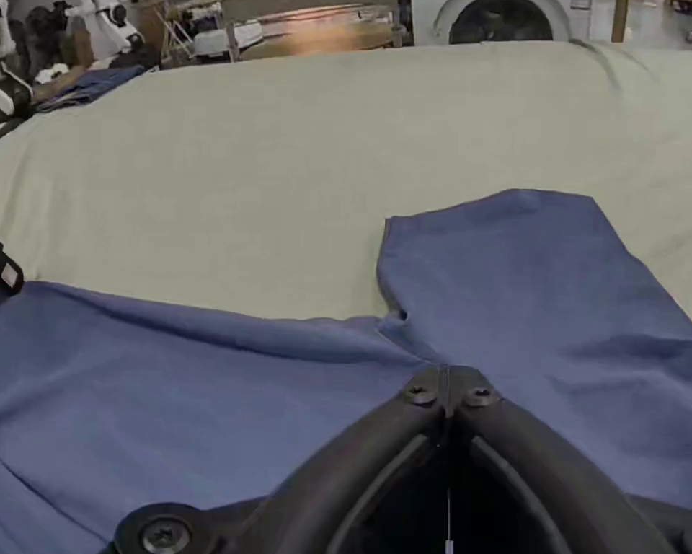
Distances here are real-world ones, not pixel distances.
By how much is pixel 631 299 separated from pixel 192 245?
0.363 meters

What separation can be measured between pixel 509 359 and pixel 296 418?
129 millimetres

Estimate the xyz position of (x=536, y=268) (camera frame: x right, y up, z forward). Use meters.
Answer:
(0.134, 0.003, 0.270)

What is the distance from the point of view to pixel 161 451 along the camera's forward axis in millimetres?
229

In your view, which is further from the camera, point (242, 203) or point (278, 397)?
point (242, 203)

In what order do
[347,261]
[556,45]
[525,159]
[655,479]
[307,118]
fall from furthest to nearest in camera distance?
[556,45]
[307,118]
[525,159]
[347,261]
[655,479]

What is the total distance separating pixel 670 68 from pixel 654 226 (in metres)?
0.538

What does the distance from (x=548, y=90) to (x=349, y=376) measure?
50.7cm

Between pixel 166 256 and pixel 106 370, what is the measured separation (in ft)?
0.414

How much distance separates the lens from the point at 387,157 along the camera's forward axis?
42.7 cm

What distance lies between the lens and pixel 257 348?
0.273 m

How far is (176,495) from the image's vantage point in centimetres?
20.5

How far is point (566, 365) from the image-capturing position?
21.4 cm

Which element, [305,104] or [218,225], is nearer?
[218,225]

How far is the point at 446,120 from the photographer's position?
1.556 feet

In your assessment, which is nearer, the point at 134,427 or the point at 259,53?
the point at 134,427

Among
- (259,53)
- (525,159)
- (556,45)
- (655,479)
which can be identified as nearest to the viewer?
(655,479)

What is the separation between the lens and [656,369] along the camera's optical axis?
0.194m

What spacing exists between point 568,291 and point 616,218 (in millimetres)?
103

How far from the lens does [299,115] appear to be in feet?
1.839

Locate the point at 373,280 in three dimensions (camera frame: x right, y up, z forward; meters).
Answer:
(0.020, -0.003, 0.301)

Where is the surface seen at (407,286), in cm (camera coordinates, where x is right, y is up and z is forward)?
(4.2, -0.7, 28.4)

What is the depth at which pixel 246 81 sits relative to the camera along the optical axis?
2.561 ft
